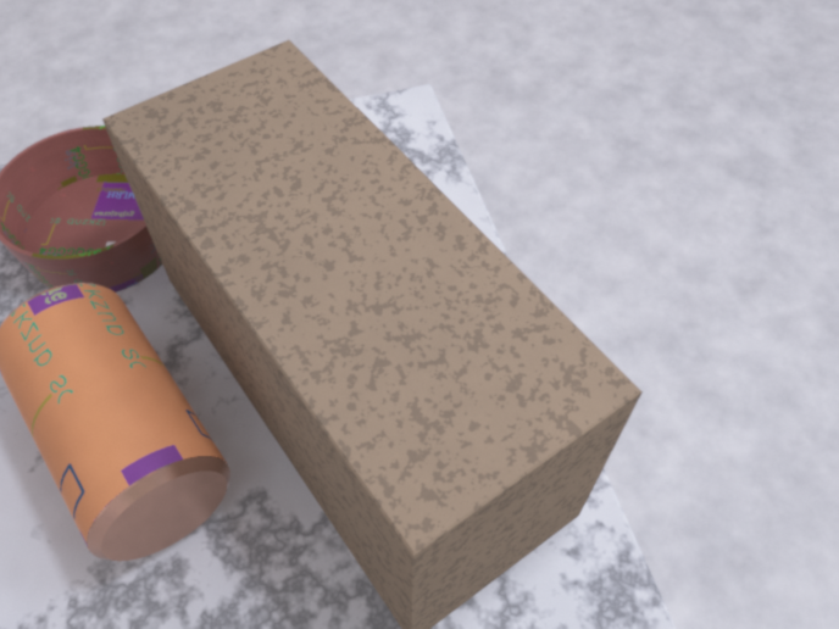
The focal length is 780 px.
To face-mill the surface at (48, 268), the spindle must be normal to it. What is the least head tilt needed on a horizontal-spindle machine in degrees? 7
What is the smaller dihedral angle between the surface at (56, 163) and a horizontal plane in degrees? 82
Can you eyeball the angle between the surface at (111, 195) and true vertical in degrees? 90
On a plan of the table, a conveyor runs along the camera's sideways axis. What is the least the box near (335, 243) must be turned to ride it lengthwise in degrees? 54
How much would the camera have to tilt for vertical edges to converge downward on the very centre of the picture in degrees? 34
